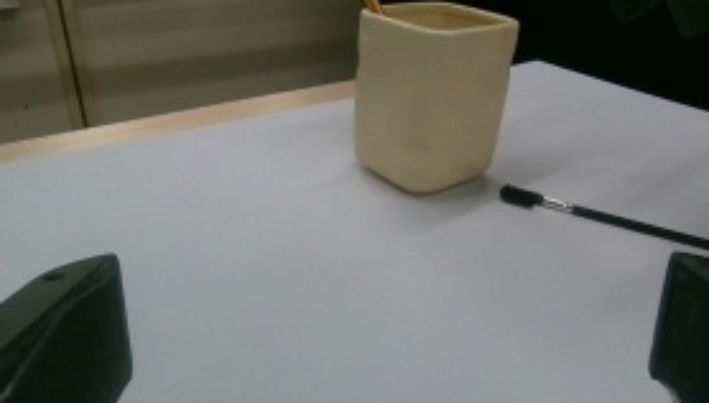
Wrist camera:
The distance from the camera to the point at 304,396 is 22.2 cm.
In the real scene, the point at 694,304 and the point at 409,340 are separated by 18.0 cm, point to point.
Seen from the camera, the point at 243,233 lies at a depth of 32.8 cm.
